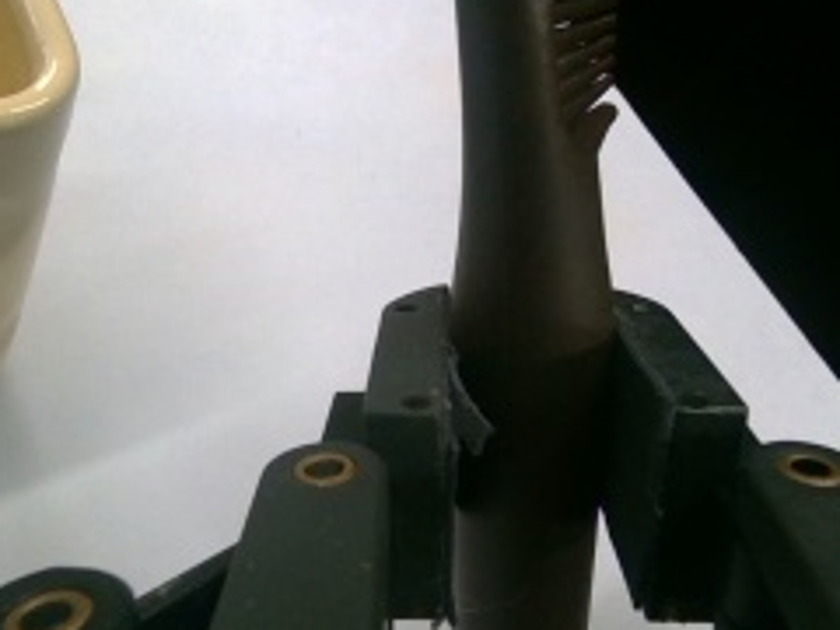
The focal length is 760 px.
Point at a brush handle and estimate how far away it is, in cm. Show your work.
Location: (533, 239)
Edge pixels: (453, 343), (614, 343)
Apparent size = 614 - 453 = 161 px
Actual size ≈ 1.9 cm
Depth = focal length * actual size / apparent size = 760 * 1.9 / 161 = 9.0 cm
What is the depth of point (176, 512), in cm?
20.6
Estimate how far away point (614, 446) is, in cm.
9.2
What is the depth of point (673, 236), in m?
0.414
